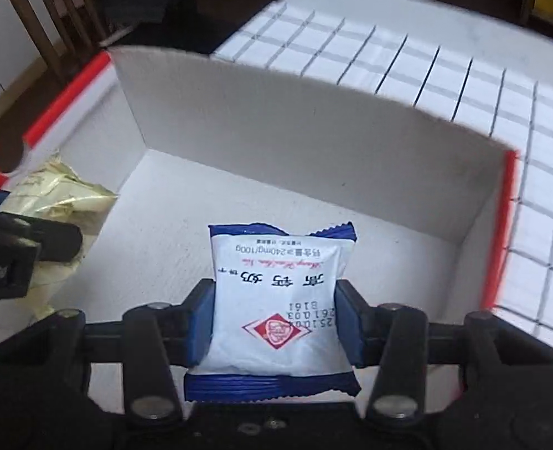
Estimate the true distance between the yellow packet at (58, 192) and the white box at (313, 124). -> Roughly 0.149 m.
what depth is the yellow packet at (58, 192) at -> Roughly 0.166 m.
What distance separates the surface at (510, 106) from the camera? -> Roughly 0.337 m.
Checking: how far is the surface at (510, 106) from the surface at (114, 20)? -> Roughly 0.974 m.
